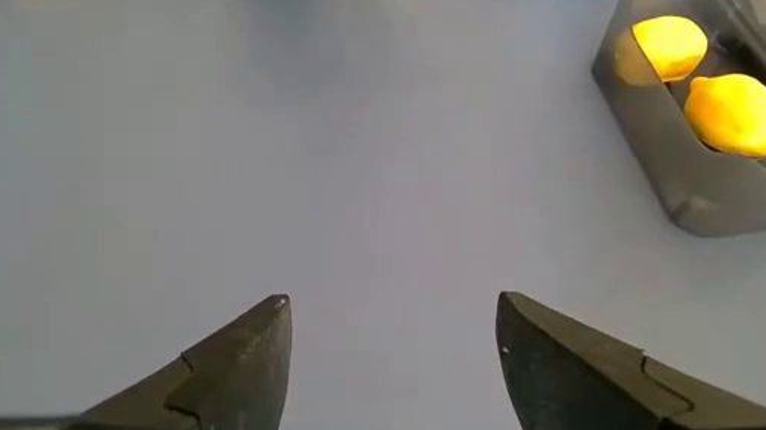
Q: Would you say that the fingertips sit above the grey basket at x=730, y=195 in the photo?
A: No.
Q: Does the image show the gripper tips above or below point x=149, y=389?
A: In the image, the gripper tips are above point x=149, y=389.
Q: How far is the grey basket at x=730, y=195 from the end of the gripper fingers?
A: I'd put it at 30.3 cm.
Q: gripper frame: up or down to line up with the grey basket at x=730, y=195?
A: Go down.
